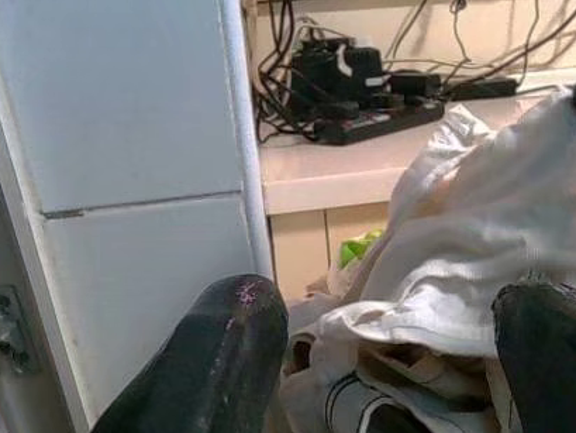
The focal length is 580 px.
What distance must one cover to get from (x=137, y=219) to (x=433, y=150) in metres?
0.187

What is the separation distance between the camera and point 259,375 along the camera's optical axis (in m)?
0.085

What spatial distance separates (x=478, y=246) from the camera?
0.284 m

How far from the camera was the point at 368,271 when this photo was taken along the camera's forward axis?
35.6 centimetres

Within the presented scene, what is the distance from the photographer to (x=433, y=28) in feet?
3.567

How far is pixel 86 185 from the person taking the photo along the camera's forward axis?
34.6 cm

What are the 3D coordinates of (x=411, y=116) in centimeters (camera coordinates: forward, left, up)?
(87.8, -19.2, 15.3)

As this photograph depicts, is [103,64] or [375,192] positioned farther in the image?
[375,192]

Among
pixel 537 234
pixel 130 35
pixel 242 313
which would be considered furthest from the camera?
pixel 130 35

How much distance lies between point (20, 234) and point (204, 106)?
0.429 ft

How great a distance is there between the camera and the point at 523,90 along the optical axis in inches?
43.79

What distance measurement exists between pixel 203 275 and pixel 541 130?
219 mm

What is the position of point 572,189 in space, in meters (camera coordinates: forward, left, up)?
(0.268, -0.139, 0.013)

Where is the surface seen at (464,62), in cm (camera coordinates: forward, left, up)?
(111.1, -34.6, 30.0)

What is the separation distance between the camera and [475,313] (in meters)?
0.266

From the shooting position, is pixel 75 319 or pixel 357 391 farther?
pixel 75 319

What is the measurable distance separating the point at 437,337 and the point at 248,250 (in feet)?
0.495

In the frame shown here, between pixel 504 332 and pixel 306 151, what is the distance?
2.205 ft

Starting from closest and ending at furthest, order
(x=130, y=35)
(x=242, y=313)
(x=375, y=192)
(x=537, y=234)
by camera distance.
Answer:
(x=242, y=313) → (x=537, y=234) → (x=130, y=35) → (x=375, y=192)

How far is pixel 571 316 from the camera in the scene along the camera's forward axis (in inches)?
3.02

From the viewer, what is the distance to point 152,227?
0.357m

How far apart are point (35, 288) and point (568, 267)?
11.81 inches
